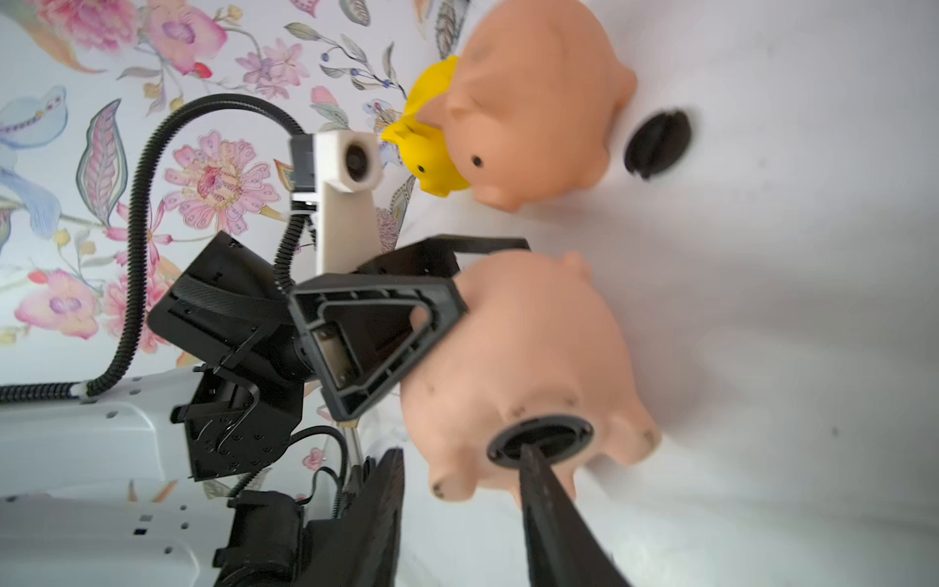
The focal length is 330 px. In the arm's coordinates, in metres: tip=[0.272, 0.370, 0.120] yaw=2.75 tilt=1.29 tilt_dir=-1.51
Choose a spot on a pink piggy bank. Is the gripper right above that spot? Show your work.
Pink piggy bank: at (543, 86)
Going straight down, the gripper lands at: (661, 485)
Offset right in the image ≈ 0.038 m (as if seen from straight overhead; perspective puts the point's pixel left of the landing spot)
Offset up in the image ≈ 0.160 m
Image right, in the arm's axes = (cos(yaw), sin(yaw)) = (cos(2.75), sin(2.75)) = (-0.924, 0.382)
Image up, in the arm's axes = (-sin(yaw), cos(yaw)) = (-0.382, -0.924)
Move = offset right * image right + offset up * image up = 0.038 * (-0.924, 0.382) + 0.160 * (-0.382, -0.924) = (-0.096, -0.133) m
Target = tip + move = (0.272, 0.370) + (-0.096, -0.133) = (0.176, 0.237) m
Distance to move = sqrt((-0.096)^2 + (-0.133)^2) = 0.164 m
Lined up (within 0.02 m)? 0.164 >= 0.02, so no
